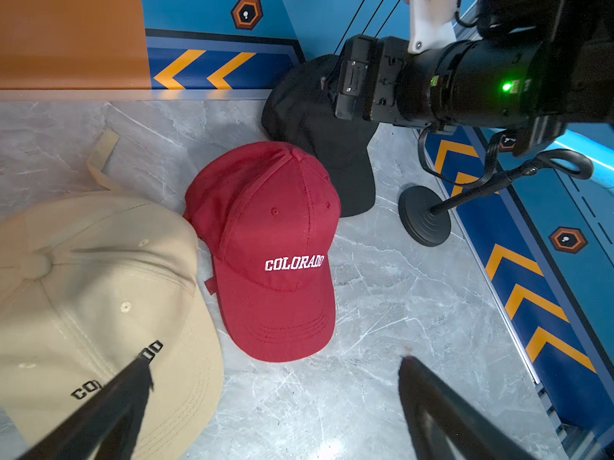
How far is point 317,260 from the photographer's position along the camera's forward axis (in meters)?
0.312

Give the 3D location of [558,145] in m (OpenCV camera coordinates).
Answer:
(0.297, -0.095, 0.344)

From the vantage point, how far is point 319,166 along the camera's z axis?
32.1cm

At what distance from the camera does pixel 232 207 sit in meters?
0.273

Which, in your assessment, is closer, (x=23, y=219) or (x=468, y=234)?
(x=23, y=219)

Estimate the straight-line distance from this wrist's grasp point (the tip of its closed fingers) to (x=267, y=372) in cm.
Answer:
26.1

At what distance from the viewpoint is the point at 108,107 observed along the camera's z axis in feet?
1.084

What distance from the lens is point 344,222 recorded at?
0.450 m

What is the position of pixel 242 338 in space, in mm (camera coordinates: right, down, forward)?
(-78, 120, 298)

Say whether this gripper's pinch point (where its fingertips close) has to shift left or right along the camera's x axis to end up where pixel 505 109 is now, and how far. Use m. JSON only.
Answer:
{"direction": "right", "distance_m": 0.137}

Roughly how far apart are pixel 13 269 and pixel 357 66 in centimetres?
30.4

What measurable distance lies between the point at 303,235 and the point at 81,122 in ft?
1.081

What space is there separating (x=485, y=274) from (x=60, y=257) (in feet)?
2.251

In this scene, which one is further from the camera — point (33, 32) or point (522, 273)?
point (522, 273)

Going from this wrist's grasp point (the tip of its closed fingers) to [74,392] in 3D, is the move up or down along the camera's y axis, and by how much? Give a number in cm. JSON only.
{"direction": "down", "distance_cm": 7.5}

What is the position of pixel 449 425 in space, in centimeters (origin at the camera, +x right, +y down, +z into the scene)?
(3.9, 5.1, 7.8)

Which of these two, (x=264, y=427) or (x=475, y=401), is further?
(x=475, y=401)

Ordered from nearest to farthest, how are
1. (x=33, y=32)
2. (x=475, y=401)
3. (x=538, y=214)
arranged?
(x=33, y=32)
(x=475, y=401)
(x=538, y=214)

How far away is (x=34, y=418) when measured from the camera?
204 mm

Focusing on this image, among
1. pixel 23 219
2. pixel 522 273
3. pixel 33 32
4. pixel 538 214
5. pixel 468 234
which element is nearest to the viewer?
pixel 23 219

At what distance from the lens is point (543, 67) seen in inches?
6.39

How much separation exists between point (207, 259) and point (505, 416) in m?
0.541

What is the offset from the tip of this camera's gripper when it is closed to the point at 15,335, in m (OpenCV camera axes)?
(-0.168, 0.013, 0.044)

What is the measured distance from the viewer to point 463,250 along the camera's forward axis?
56.0cm

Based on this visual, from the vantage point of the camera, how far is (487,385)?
1.563 ft

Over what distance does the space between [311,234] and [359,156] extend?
0.245m

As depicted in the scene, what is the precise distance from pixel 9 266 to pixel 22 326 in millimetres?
37
